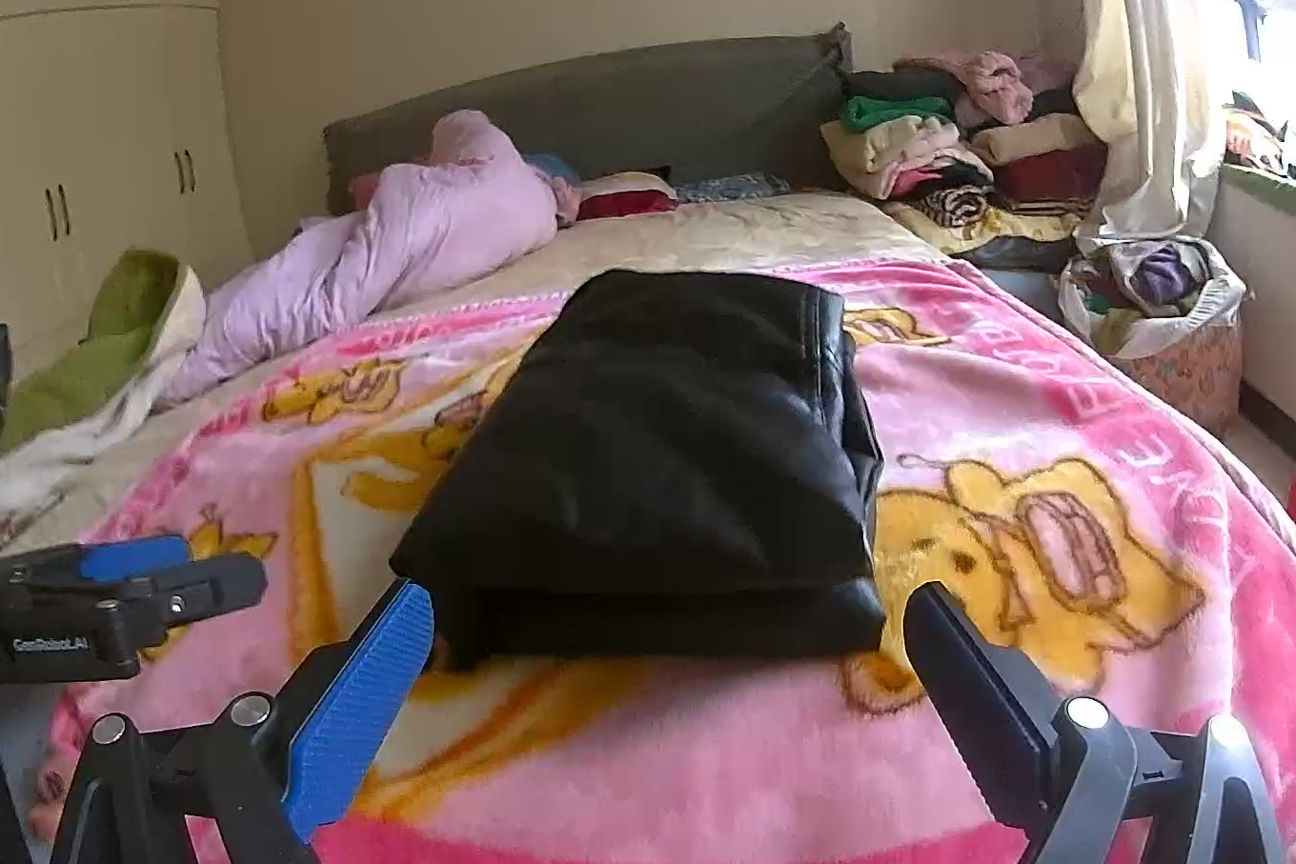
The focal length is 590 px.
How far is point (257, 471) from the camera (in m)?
0.459
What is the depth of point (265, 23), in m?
1.834
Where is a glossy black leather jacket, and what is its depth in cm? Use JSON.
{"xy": [664, 456], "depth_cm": 23.8}
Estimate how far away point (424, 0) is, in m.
1.842
